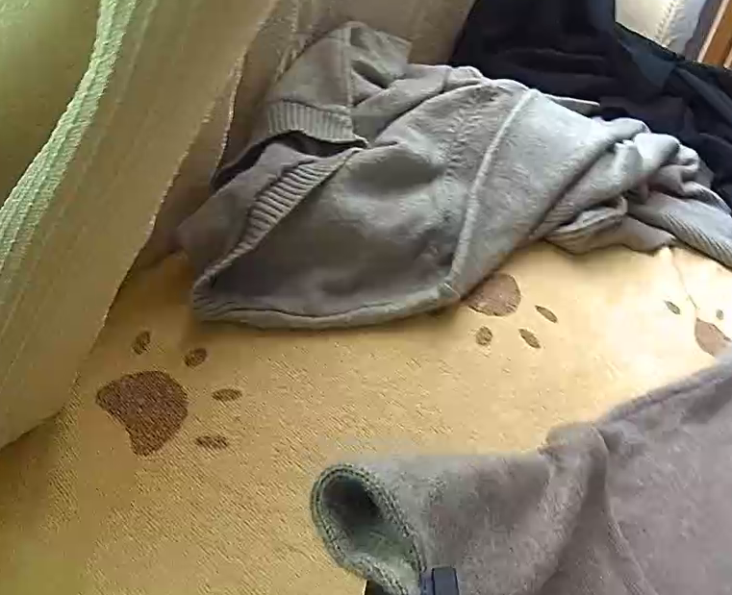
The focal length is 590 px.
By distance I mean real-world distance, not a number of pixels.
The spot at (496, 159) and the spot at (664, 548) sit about 23.3 cm from each other.
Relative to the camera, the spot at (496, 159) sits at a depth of 34.1 cm.
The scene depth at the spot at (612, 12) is 48.8 cm.
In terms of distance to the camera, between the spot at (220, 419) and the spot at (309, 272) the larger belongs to the spot at (309, 272).
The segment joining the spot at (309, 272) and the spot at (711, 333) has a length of 24.3 cm.
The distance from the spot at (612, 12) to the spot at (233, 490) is 52.8 cm.
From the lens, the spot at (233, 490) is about 20.8 cm away.
